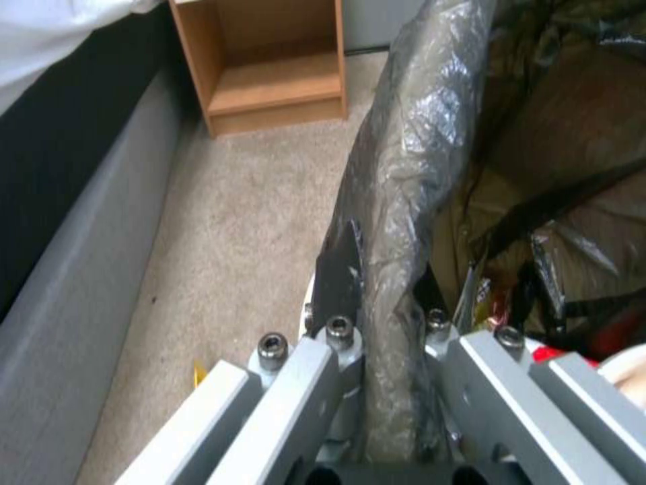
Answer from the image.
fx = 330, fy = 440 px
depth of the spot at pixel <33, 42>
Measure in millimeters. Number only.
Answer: 423
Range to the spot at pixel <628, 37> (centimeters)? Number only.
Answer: 15.8
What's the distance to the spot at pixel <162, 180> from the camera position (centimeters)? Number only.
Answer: 78.6
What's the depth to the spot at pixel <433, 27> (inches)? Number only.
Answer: 4.0
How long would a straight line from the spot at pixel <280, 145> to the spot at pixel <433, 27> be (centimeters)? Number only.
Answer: 80.2
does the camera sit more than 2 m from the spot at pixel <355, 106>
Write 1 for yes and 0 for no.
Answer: 0
